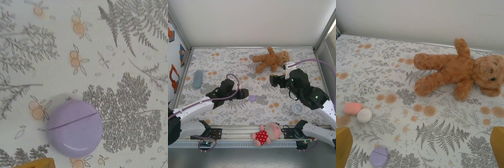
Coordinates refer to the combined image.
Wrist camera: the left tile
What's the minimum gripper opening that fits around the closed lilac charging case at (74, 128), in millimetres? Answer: 48
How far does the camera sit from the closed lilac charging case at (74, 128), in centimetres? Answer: 19.3
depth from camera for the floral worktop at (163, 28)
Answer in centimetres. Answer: 32.4
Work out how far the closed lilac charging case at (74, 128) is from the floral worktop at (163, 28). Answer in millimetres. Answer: 200
